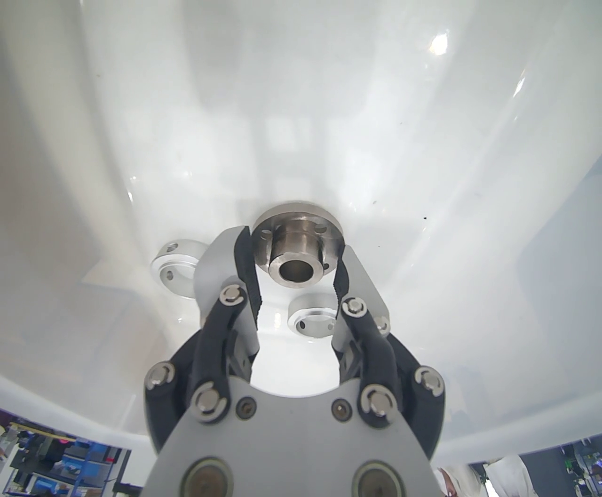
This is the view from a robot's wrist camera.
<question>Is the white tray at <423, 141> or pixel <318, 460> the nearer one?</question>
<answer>pixel <318, 460></answer>
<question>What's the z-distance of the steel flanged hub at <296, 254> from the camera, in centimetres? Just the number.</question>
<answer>11.9</answer>
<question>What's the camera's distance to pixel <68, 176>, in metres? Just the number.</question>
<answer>0.119</answer>
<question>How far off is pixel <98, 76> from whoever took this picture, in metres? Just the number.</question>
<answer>0.086</answer>
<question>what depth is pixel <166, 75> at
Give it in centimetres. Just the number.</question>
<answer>8.6</answer>
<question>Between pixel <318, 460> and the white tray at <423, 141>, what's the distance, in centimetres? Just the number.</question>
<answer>12.0</answer>
